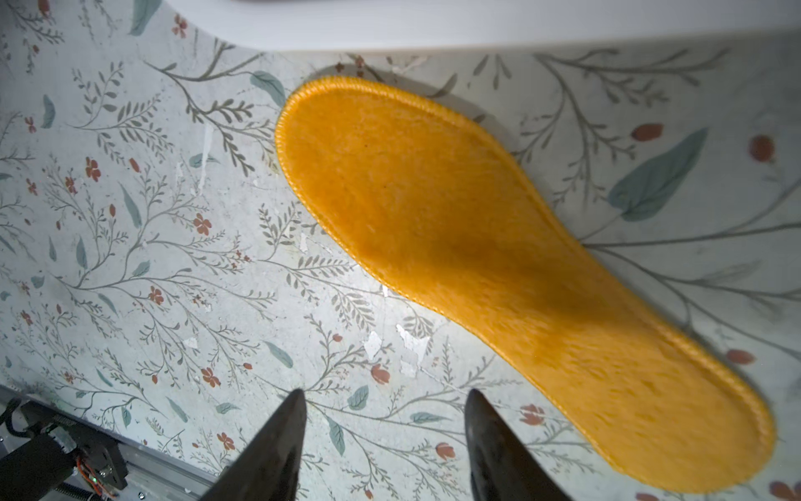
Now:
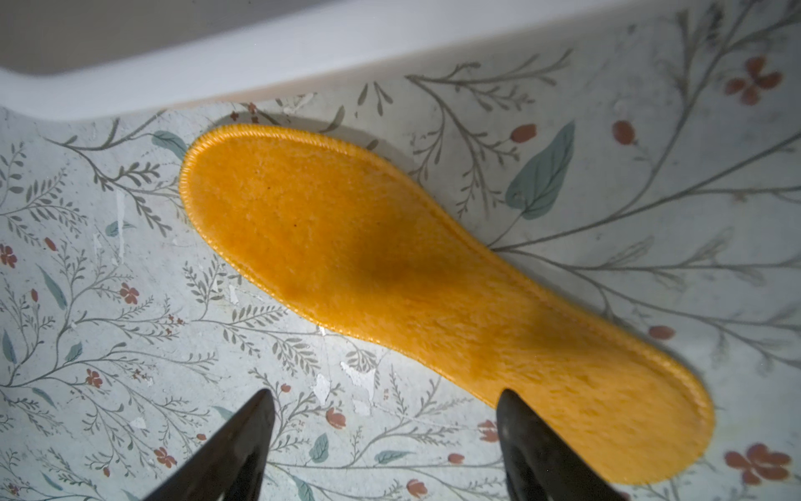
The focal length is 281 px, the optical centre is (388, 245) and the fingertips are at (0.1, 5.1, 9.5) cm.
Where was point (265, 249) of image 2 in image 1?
[349, 204]
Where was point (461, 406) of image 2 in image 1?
[508, 386]
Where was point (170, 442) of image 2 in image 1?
[217, 365]
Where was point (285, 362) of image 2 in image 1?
[342, 314]
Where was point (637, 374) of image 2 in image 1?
[706, 391]
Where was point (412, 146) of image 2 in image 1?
[521, 127]
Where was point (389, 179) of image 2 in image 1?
[493, 157]
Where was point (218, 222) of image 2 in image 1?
[308, 170]
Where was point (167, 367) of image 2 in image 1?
[226, 298]
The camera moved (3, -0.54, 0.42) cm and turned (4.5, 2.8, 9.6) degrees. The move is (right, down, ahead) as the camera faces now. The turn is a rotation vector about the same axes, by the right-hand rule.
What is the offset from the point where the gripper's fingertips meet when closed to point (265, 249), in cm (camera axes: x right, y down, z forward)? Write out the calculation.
Same point in image 1: (349, 204)
Lens distortion: small
With the camera's turn undone = (349, 204) rotated by (-4.5, -2.8, -9.6) degrees = (331, 234)
Disparity in x = 331 - 265 = 66 px
Pixels from centre = 331 - 388 = -57 px
Depth = (focal length · move right - pixels from centre · move ahead) / disparity = (281 · 3 - (-57) · 0.42) / 66 = (843 - (-23.94)) / 66 = 866.94 / 66 = 13.1 cm
Right of the camera = (x - centre x) · depth / focal length = (265 - 388) · 13.1 / 281 = -5.7 cm
Down from the camera = (y - centre y) · depth / focal length = (249 - 245) · 13.1 / 281 = 0.2 cm
From the fingertips = (right, down, depth) - fingertips = (-5.7, 0.2, 13.1) - (0.1, 5.1, 9.5) = (-5.8, -4.9, 3.6) cm
Would the fingertips close on that exact spot? no
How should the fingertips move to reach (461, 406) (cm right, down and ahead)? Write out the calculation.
Same point in image 1: (508, 386)
Lens distortion: small
With the camera's turn undone = (508, 386) rotated by (-4.5, -2.8, -9.6) degrees = (520, 389)
Disparity in x = 520 - 461 = 59 px
Pixels from centre = 520 - 388 = 132 px
Depth = (focal length · move right - pixels from centre · move ahead) / disparity = (281 · 3 - 132 · 0.42) / 59 = (843 - 55.44) / 59 = 787.56 / 59 = 13.3 cm
Right of the camera ≈ 3.5 cm
Down from the camera ≈ 7.0 cm
From the fingertips = (right, down, depth) - fingertips = (3.5, 7.0, 13.3) - (0.1, 5.1, 9.5) = (3.4, 1.9, 3.8) cm
Would the fingertips close on that exact spot? no
